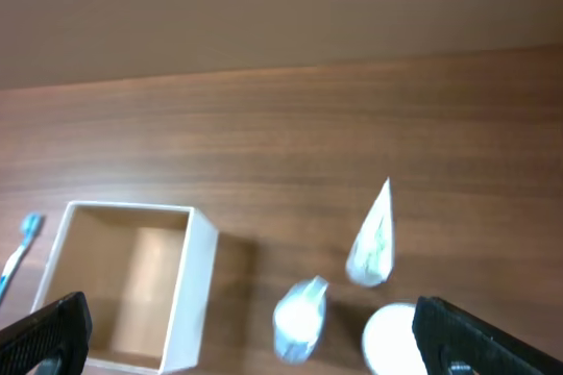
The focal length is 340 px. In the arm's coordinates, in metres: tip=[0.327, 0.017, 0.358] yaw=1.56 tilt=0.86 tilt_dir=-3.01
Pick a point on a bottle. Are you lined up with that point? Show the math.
Bottle: pixel (297, 311)
Going straight down, the gripper lands at: (301, 328)
Gap right in the picture ≈ -0.003 m
Gap up in the picture ≈ 0.012 m
Picture right, in the arm's axes = (cos(yaw), sin(yaw)) = (cos(1.56), sin(1.56)) = (0.011, 1.000)
Picture up, in the arm's axes = (-sin(yaw), cos(yaw)) = (-1.000, 0.011)
Move = gap right × picture right + gap up × picture up = -0.003 × (0.011, 1.000) + 0.012 × (-1.000, 0.011) = (-0.012, -0.003) m
New position = tip + move = (0.327, 0.017) + (-0.012, -0.003) = (0.315, 0.014) m
Distance to move = √((-0.012)² + (-0.003)²) = 0.012 m
Lined up (within 0.02 m)? 0.012 < 0.02, so yes
